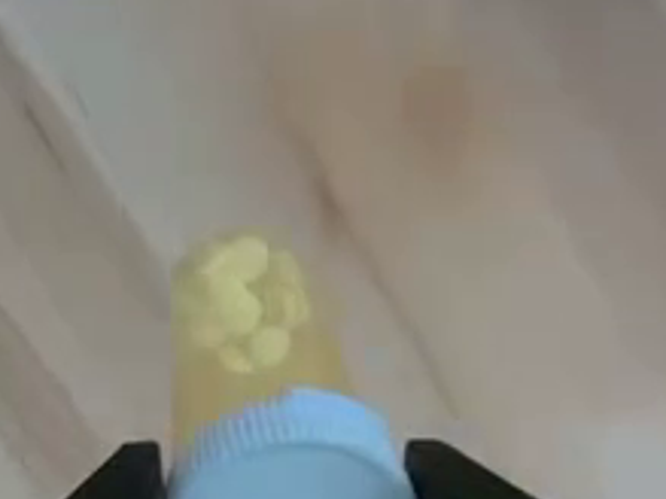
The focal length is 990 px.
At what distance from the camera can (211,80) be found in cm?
24.1

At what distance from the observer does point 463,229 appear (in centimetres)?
24.5

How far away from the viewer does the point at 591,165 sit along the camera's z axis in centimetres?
24.1

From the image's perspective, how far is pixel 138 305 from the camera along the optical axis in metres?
0.253

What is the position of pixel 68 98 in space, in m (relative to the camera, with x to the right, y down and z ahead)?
(-0.066, -0.037, 0.243)

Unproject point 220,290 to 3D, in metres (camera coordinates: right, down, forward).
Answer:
(-0.016, 0.006, 0.140)

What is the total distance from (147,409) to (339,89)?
9.6 cm

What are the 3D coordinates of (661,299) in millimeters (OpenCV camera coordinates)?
(77, 13, 246)

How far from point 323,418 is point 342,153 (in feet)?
0.503

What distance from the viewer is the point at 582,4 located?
0.234m

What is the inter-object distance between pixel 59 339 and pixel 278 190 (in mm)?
71

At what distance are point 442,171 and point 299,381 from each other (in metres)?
0.144

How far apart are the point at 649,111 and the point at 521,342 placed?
2.39 inches

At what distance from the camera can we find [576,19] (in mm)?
235

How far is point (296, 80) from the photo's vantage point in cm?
24.0

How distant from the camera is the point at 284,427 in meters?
0.093

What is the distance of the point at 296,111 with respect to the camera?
0.241m

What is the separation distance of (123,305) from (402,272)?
72 millimetres
